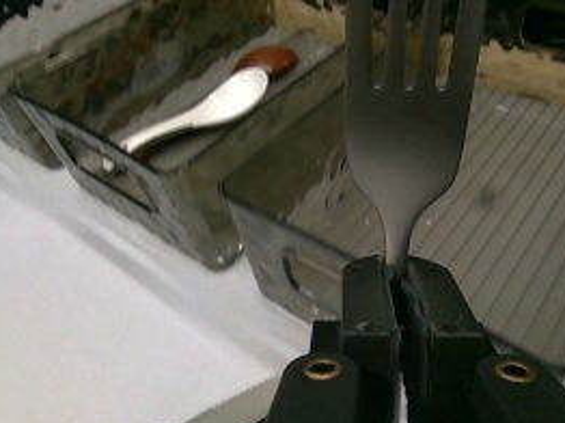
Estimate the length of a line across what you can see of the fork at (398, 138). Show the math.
Physical size ≈ 2.1 cm
Opposite edges: (346, 138), (464, 138)
Apparent size = 464 - 346 = 118 px
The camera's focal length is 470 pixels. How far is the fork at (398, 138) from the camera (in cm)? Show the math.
Distance from the camera = focal length × physical size / apparent size = 470 × 2.1 / 118 = 8.4 cm
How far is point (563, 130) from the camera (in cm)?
31.9
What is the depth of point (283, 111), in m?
0.24
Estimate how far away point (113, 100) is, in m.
0.36
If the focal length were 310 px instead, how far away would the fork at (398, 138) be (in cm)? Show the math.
Distance from the camera = focal length × physical size / apparent size = 310 × 2.1 / 118 = 5.5 cm
